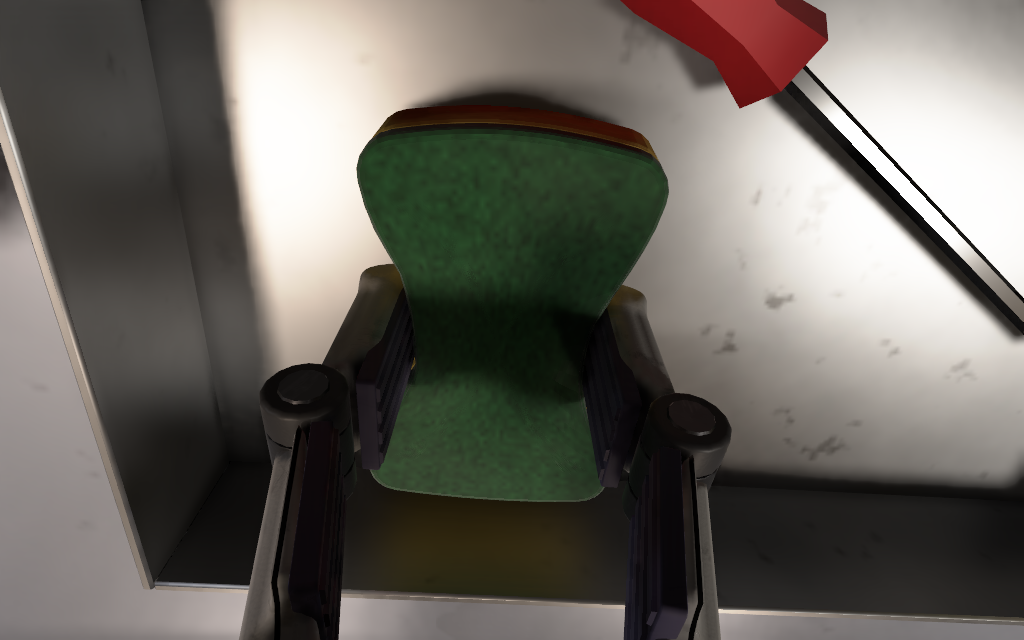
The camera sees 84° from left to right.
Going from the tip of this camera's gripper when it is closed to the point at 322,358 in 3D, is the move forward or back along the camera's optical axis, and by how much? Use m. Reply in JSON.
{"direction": "forward", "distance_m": 0.035}

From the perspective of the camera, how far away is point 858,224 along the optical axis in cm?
15.3

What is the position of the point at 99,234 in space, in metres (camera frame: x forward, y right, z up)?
(0.119, -0.085, 0.018)

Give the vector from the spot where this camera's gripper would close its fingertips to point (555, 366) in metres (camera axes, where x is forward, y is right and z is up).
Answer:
(-0.003, 0.013, -0.004)

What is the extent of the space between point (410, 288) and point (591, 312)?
40mm

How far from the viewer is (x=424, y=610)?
0.749ft

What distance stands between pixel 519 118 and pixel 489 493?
0.096 m

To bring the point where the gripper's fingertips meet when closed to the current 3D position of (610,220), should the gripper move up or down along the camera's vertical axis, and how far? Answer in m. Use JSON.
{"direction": "up", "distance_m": 0.027}

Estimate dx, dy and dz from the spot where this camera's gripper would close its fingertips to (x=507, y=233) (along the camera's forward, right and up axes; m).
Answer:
(-0.017, 0.002, 0.025)

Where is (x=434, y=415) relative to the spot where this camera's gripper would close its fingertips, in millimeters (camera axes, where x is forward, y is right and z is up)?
(6, -16, -17)

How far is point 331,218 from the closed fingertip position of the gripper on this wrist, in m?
0.058

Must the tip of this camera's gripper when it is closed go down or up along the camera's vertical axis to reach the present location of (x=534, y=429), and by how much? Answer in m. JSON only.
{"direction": "down", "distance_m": 0.021}

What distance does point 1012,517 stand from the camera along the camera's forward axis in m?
0.192

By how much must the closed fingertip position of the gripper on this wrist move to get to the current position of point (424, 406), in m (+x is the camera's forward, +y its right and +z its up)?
(0.005, -0.019, -0.015)

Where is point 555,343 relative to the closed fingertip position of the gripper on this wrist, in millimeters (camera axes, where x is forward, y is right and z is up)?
(-6, 13, 1)

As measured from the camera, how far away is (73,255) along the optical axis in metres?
0.112

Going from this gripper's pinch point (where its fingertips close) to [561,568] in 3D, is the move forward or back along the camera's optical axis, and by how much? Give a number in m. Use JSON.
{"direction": "forward", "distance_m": 0.024}

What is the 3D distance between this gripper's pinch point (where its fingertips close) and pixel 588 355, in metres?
0.022

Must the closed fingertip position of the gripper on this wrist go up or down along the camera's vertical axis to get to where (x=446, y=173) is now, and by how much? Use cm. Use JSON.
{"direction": "up", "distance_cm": 3.5}

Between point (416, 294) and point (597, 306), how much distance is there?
0.040 metres
